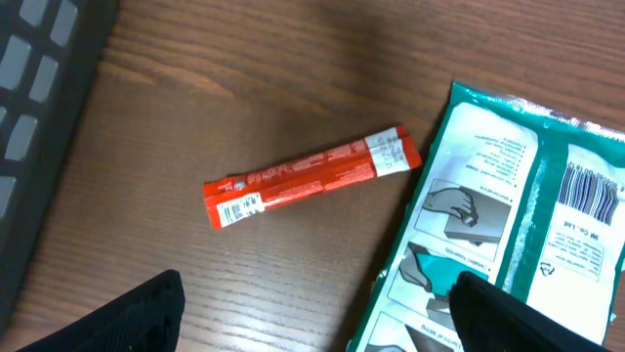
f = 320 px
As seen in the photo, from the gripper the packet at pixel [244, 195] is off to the left.
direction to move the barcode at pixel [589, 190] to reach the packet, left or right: left
